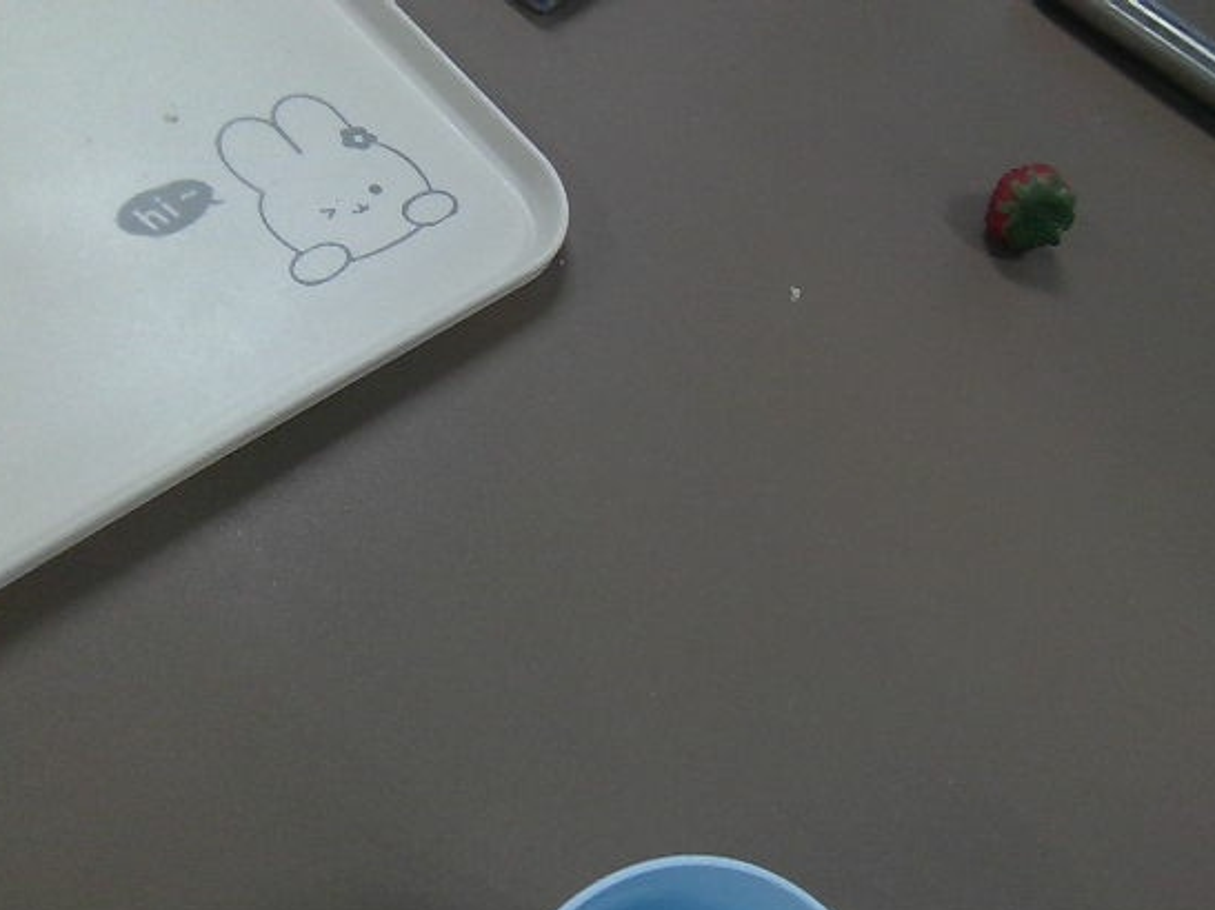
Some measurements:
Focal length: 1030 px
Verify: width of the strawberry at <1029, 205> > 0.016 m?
Yes.
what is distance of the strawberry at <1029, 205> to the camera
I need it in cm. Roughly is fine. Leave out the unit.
38
